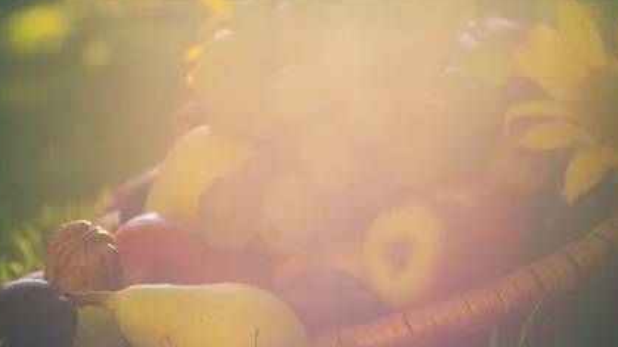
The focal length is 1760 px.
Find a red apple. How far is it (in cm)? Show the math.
Location: (177, 256)
Opposite edges: (115, 239), (267, 276)
Size in the image = √((267 − 115)² + (276 − 239)²) = 156 px
True size ≈ 7.4 cm
Depth = focal length × true size / size in the image = 1760 × 7.4 / 156 = 83.5 cm
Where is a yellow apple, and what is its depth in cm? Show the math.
Location: (193, 172)
Opposite edges: (146, 211), (229, 139)
Size in the image = √((229 − 146)² + (211 − 139)²) = 110 px
True size ≈ 5.5 cm
Depth = focal length × true size / size in the image = 1760 × 5.5 / 110 = 88.0 cm
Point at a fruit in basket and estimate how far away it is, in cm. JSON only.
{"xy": [214, 334], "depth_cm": 76.2}
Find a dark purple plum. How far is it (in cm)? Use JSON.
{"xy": [18, 337], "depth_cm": 75.8}
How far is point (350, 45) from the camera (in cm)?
84.6
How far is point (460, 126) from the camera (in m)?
0.838
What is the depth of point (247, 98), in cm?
84.5
